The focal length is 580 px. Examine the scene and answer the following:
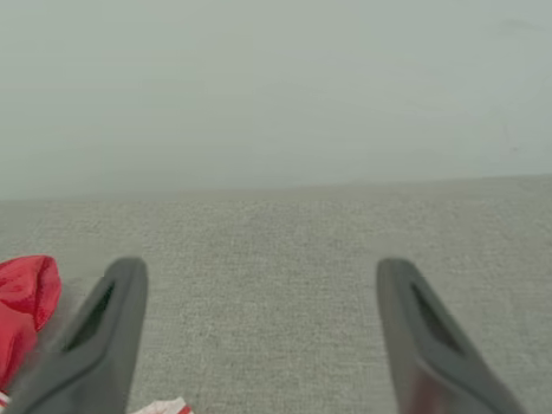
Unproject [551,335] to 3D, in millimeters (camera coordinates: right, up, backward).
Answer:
(131, -61, -274)

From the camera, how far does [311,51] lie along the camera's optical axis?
55.2 centimetres

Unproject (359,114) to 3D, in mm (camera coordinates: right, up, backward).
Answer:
(82, 91, -579)

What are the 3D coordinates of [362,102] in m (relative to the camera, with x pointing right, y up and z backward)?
(0.083, 0.102, -0.573)

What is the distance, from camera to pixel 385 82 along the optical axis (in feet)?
1.842

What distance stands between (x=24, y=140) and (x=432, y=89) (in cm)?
43.0

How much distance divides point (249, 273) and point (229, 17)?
0.299 meters

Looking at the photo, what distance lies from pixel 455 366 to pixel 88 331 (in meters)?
0.055

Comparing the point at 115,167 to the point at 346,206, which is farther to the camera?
the point at 115,167

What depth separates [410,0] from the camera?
52.4 cm

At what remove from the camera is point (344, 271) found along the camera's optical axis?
331mm

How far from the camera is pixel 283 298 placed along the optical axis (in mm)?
313

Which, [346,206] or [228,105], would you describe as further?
[228,105]

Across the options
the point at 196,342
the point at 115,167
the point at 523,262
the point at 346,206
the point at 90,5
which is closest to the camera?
the point at 196,342

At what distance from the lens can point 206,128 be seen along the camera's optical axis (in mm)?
599

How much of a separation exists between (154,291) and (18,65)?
14.59 inches

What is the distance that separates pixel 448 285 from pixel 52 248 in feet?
0.837

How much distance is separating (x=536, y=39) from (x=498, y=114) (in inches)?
2.89

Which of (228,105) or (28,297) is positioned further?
(228,105)

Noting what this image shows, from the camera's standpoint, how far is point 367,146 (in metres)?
0.595

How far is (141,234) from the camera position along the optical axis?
0.391 metres

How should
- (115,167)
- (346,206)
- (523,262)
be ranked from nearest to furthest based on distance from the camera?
(523,262), (346,206), (115,167)

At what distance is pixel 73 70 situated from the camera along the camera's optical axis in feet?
1.900
